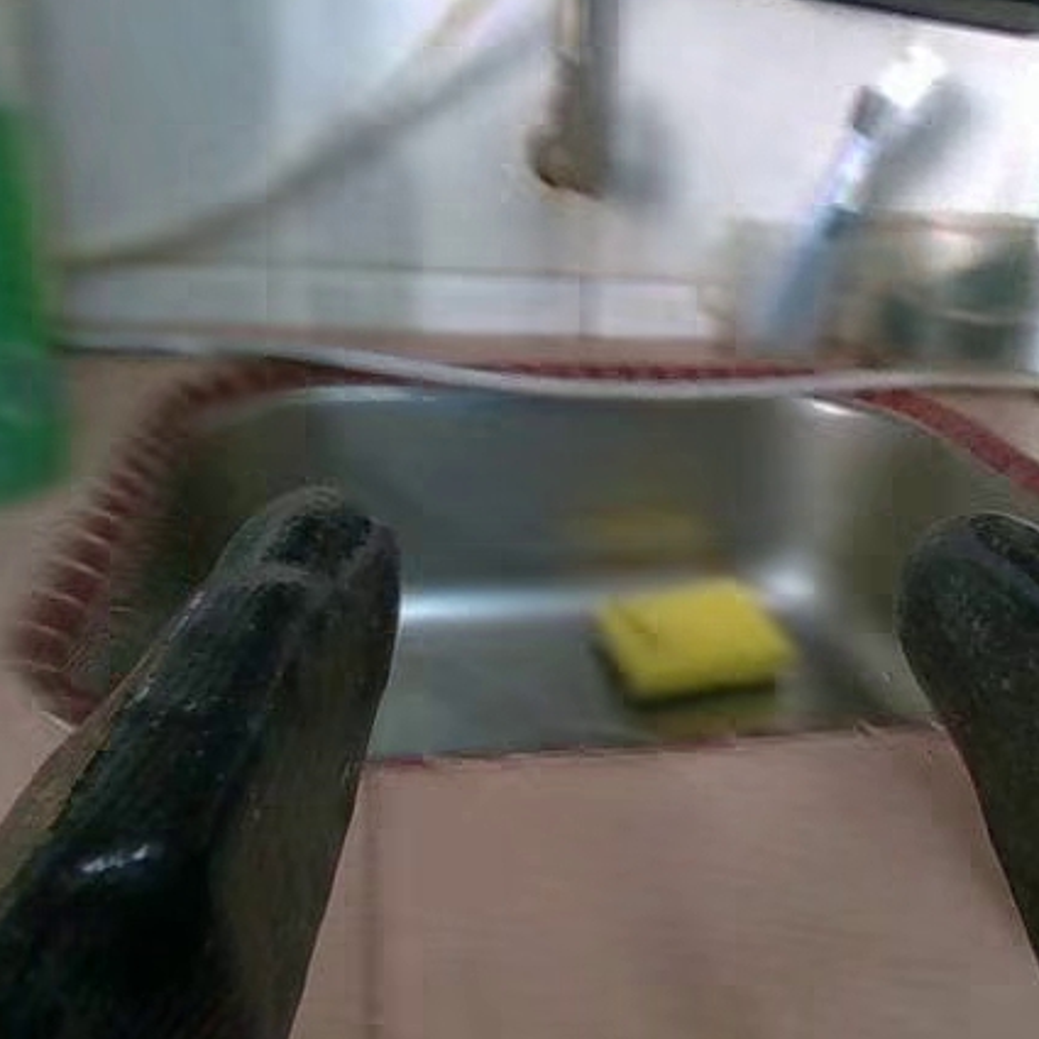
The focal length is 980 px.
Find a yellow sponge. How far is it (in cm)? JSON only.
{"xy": [702, 636], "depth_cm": 55.5}
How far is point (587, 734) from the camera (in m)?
0.510
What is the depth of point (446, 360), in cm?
56.5
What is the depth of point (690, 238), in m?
0.628
